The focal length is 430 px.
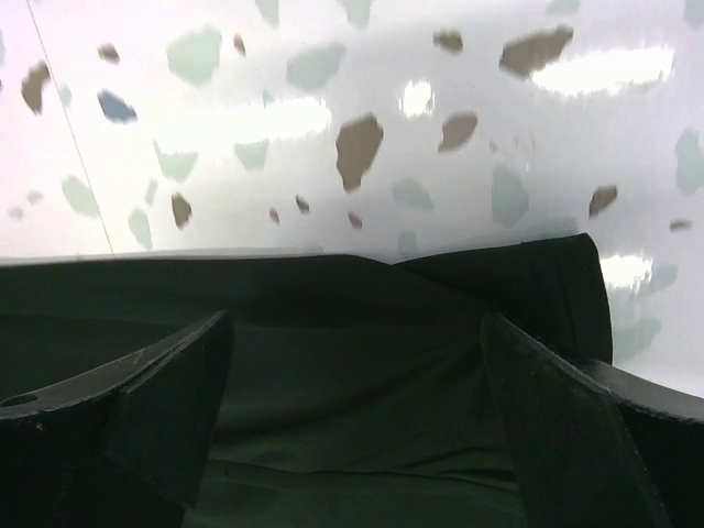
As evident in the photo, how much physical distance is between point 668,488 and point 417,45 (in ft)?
0.40

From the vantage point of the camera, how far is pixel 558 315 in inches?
5.57

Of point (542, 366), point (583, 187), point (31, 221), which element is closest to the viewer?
point (542, 366)

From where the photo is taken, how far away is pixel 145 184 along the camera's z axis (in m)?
0.16

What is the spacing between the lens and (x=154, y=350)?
4.15 inches

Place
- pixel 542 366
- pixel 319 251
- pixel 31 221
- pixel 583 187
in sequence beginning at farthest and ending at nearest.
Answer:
pixel 31 221
pixel 319 251
pixel 583 187
pixel 542 366

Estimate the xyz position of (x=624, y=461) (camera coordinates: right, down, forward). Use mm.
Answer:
(43, 31, 70)

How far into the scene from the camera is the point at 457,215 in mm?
141

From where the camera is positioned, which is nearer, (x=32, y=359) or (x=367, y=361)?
(x=367, y=361)

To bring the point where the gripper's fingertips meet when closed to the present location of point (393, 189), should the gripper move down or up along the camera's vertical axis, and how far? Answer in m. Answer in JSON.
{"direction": "up", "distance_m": 0.045}

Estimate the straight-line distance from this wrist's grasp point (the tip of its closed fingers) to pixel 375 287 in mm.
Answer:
15

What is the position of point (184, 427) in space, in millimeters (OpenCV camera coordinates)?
(-45, 40, 108)

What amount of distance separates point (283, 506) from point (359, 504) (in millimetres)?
38

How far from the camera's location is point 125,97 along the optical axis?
15.4 cm

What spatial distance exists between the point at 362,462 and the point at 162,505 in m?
0.10

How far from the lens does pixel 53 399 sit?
73 mm

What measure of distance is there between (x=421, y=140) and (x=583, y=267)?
6.5 cm

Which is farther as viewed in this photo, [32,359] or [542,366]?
[32,359]

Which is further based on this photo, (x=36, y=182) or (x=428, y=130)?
(x=36, y=182)

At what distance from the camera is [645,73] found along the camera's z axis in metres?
0.12

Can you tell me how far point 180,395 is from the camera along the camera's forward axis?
0.11 m

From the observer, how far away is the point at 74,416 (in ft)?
0.22

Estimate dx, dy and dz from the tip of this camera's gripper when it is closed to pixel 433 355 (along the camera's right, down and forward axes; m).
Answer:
(0.028, 0.013, 0.008)

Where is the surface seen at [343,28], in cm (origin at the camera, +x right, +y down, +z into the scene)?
(-0.5, -7.3, 12.9)

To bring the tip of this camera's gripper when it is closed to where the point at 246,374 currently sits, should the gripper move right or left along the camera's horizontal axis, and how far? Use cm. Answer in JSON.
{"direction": "left", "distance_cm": 4.5}

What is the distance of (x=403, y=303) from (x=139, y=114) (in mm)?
117

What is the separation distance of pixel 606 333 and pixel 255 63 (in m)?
0.14
